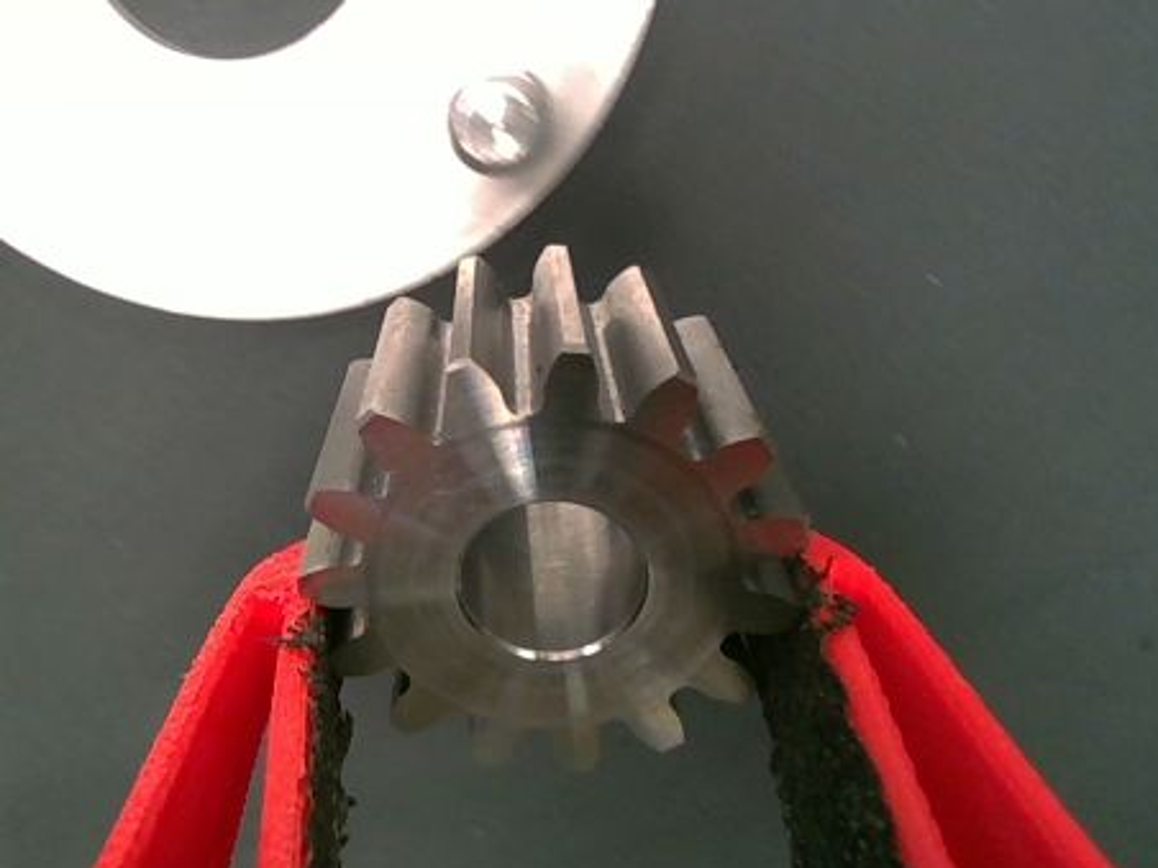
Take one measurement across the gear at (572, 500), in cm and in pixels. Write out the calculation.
Physical size ≈ 3.7 cm
Endpoints: (340, 608), (754, 417)
Size in the image = √((754 − 340)² + (608 − 417)²) = 456 px
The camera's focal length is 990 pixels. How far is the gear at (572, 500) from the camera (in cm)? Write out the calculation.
Depth = focal length × physical size ÷ size in the image = 990 × 3.7 ÷ 456 = 8.0 cm
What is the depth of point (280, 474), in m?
0.18
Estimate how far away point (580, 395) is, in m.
0.08
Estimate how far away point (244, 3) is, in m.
0.16
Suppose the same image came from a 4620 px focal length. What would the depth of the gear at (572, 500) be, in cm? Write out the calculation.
Depth = focal length × physical size ÷ size in the image = 4620 × 3.7 ÷ 456 = 37.5 cm
